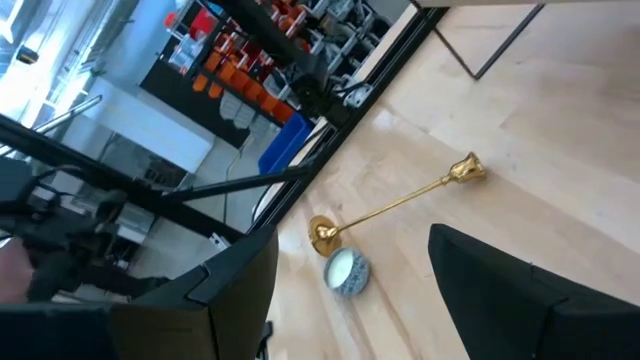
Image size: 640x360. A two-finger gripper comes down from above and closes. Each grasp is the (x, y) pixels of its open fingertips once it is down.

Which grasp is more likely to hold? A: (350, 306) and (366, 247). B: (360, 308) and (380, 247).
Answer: A

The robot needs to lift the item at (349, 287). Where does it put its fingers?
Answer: [[340, 303], [366, 247]]

